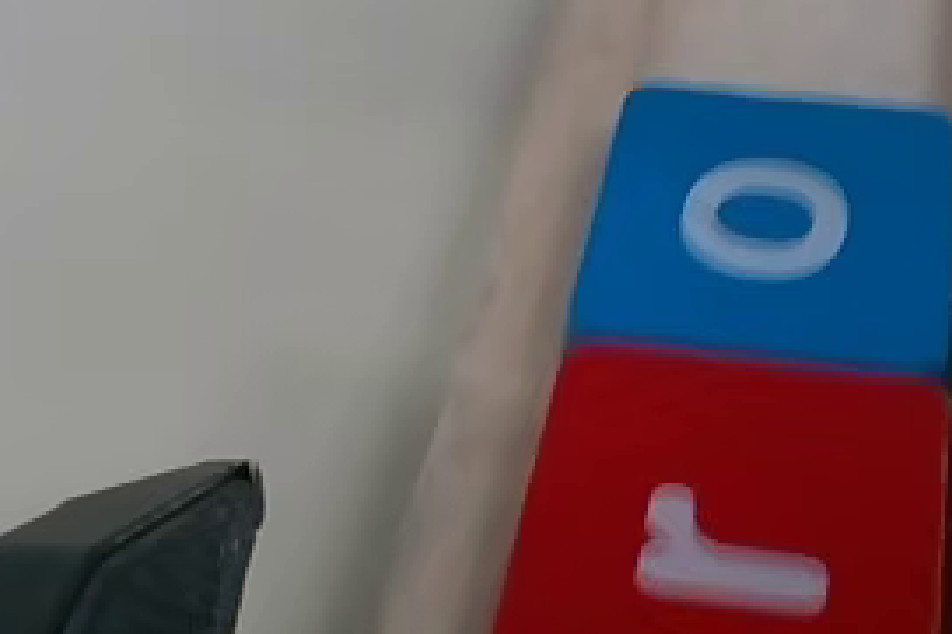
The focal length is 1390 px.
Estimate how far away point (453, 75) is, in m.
0.148
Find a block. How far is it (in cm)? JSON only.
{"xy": [729, 534], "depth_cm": 9.9}
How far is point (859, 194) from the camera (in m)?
0.117
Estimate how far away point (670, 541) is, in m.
0.099
